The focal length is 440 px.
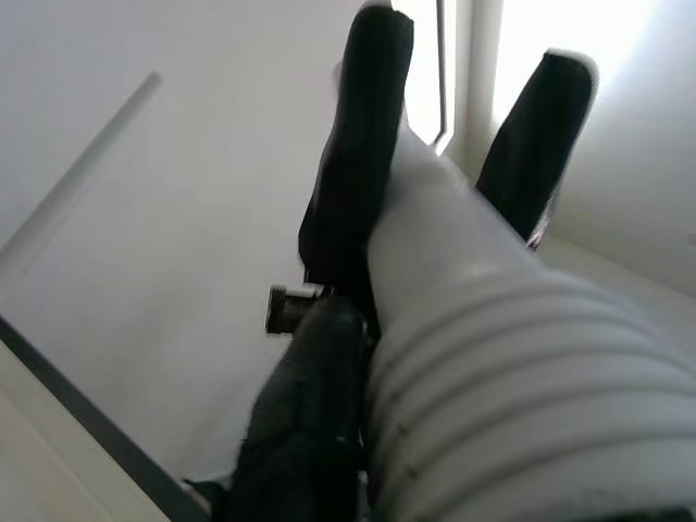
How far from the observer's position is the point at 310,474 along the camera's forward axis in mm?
65

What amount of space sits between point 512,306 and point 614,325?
0.018 metres

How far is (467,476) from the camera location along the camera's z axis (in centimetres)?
6.4

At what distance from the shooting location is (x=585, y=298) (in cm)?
8.3

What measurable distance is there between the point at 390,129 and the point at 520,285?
4.3cm

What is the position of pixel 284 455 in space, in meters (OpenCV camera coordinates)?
(-0.010, 0.029, 0.067)

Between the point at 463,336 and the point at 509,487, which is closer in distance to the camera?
the point at 509,487

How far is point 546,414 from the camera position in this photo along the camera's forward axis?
2.56 inches

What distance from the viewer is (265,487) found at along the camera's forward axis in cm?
6.5

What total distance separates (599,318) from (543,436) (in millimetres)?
29

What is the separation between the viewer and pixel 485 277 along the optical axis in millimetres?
89

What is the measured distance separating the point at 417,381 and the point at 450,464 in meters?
0.016

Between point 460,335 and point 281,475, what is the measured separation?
4.0cm

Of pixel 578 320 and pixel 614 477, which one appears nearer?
pixel 614 477

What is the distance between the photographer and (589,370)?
0.071m

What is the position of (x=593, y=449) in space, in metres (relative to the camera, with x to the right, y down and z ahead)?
(0.033, 0.026, 0.060)

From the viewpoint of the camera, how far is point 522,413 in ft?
0.217

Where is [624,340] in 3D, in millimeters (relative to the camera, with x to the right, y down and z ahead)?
(48, 14, 77)

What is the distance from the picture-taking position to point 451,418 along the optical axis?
7.1 centimetres

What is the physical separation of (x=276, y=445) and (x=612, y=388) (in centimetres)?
5.3
